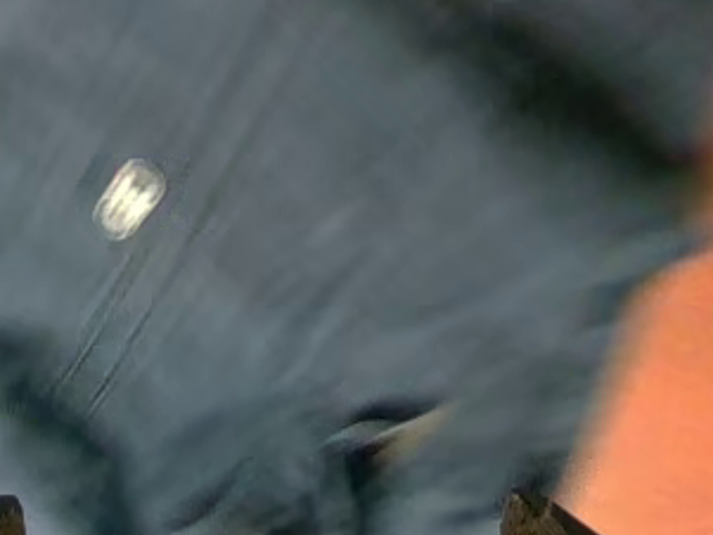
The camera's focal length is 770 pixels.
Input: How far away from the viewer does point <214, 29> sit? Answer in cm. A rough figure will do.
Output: 25
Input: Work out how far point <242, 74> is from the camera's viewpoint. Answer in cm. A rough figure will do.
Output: 25
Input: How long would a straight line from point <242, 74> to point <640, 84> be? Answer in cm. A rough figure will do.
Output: 12
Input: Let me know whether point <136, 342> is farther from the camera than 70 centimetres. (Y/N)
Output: N.
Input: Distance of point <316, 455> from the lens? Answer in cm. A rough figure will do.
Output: 26
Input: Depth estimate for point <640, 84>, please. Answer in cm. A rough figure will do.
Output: 23
